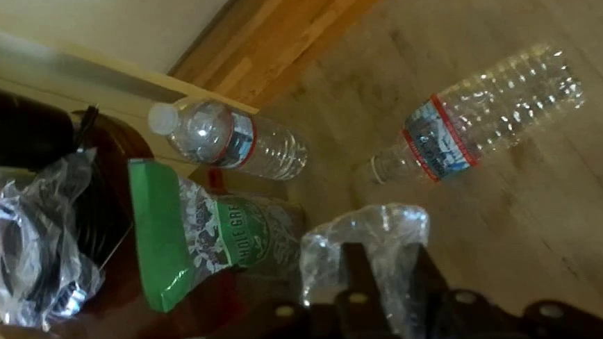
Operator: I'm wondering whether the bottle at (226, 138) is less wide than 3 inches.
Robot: yes
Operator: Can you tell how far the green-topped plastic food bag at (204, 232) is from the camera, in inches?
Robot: ~18.2 inches
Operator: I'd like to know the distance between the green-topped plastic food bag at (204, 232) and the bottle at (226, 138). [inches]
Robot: ~3.7 inches
